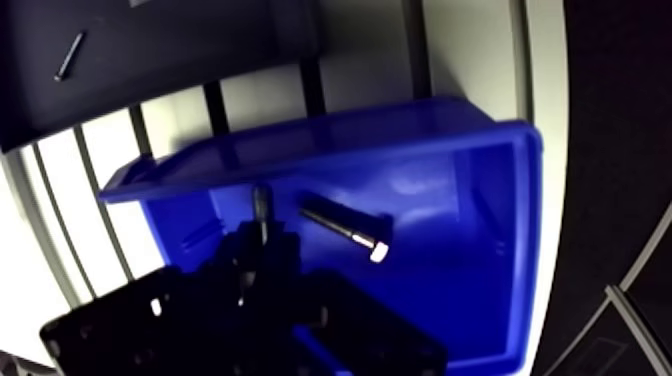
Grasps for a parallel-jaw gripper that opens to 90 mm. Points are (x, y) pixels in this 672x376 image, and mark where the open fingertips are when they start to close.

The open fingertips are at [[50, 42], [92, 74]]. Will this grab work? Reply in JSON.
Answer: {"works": true}

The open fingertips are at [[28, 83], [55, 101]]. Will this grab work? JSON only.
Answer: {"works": false, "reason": "misses"}

